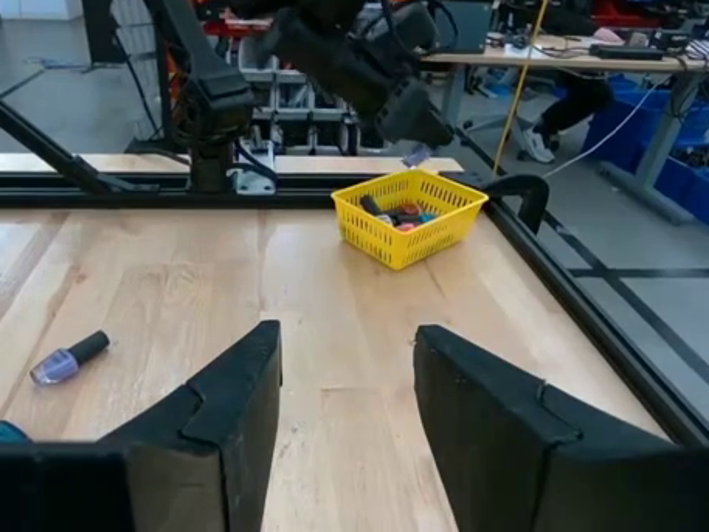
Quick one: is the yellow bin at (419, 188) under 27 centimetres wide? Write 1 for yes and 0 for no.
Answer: 1
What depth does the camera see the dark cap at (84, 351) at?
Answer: The depth is 40.0 centimetres.
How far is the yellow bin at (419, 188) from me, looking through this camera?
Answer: About 64.6 centimetres from the camera.
